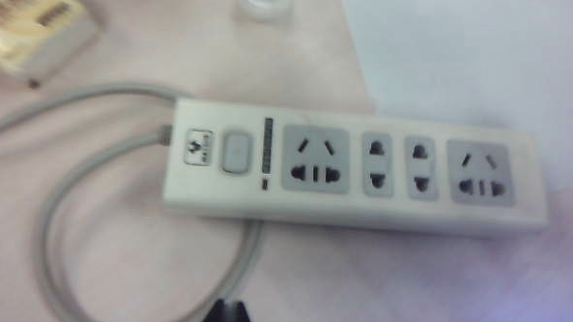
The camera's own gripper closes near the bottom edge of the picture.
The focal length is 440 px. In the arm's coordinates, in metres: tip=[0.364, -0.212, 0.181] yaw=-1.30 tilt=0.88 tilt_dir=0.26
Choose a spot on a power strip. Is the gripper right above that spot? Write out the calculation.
Power strip: pixel (356, 169)
Going straight down, the gripper lands at: (246, 306)
Offset right in the image ≈ 0.054 m
Offset up in the image ≈ 0.066 m
Image right, in the arm's axes = (cos(yaw), sin(yaw)) = (cos(-1.30), sin(-1.30)) = (0.267, -0.964)
Image up, in the arm's axes = (-sin(yaw), cos(yaw)) = (0.964, 0.267)
Move = offset right · image right + offset up · image up = 0.054 · (0.267, -0.964) + 0.066 · (0.964, 0.267) = (0.078, -0.034) m
New position = tip + move = (0.364, -0.212) + (0.078, -0.034) = (0.442, -0.246) m
Length of the move = √(0.078² + (-0.034)²) = 0.085 m
Lined up (within 0.02 m)? 0.085 ≥ 0.02, so no
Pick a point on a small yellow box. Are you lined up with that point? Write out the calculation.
Small yellow box: pixel (20, 9)
Going straight down, the gripper lands at: (246, 306)
Offset right in the image ≈ -0.131 m
Offset up in the image ≈ 0.151 m
Image right, in the arm's axes = (cos(yaw), sin(yaw)) = (cos(-1.30), sin(-1.30)) = (0.267, -0.964)
Image up, in the arm's axes = (-sin(yaw), cos(yaw)) = (0.964, 0.267)
Move = offset right · image right + offset up · image up = -0.131 · (0.267, -0.964) + 0.151 · (0.964, 0.267) = (0.111, 0.167) m
New position = tip + move = (0.364, -0.212) + (0.111, 0.167) = (0.475, -0.045) m
Length of the move = √(0.111² + 0.167²) = 0.201 m
Lined up (within 0.02 m)? 0.201 ≥ 0.02, so no
